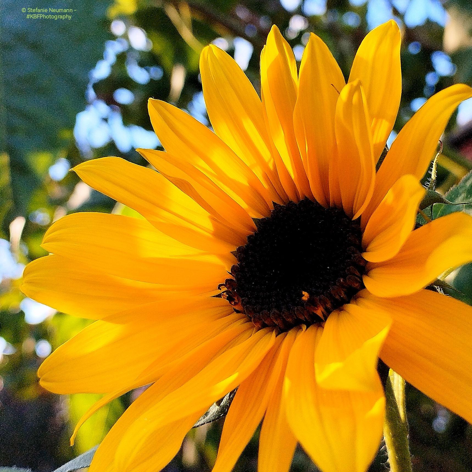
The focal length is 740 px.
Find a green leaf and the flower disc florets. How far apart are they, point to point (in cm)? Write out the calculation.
Green leaf: pixel (217, 409), depth ≈ 16.9 cm
Flower disc florets: pixel (297, 266), depth ≈ 20.1 cm
Offset across the image ≈ 3.8 cm
Depth offset = 20.1 − 16.9 = 3.2 cm
Distance = √(offset across the image² + depth offset²) = √(3.8² + 3.2²) = 5.0 cm
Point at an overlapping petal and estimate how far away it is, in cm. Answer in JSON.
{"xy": [127, 343], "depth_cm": 17.9}
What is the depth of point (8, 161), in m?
0.201
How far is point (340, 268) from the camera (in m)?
0.183
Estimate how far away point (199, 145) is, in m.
0.186
